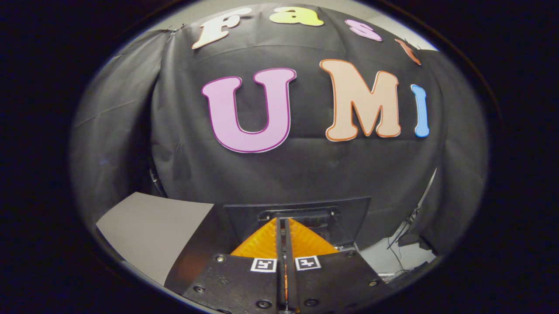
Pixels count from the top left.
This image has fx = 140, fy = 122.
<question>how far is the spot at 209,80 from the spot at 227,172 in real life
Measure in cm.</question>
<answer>38.3 cm</answer>
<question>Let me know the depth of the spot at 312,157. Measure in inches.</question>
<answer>17.6 in</answer>
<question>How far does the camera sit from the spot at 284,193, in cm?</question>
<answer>50.3 cm</answer>
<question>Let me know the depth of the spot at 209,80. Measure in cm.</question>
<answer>35.5 cm</answer>
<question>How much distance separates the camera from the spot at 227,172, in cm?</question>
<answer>48.6 cm</answer>
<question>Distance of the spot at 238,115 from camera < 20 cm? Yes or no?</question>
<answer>no</answer>
